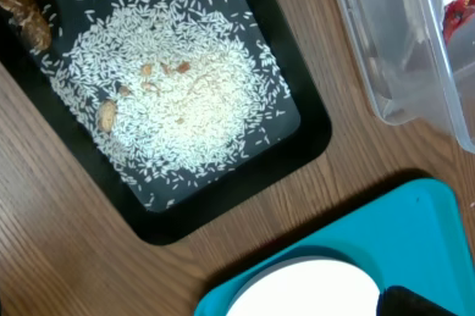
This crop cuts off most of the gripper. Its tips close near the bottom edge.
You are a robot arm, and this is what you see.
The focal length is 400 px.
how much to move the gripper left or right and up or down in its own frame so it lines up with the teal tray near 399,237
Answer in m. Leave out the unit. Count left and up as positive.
-0.228, -0.193
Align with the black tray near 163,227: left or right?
left
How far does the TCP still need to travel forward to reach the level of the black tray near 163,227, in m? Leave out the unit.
0.229
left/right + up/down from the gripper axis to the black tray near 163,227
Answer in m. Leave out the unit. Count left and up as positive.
0.026, -0.142
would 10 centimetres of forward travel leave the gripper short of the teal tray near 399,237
Yes.
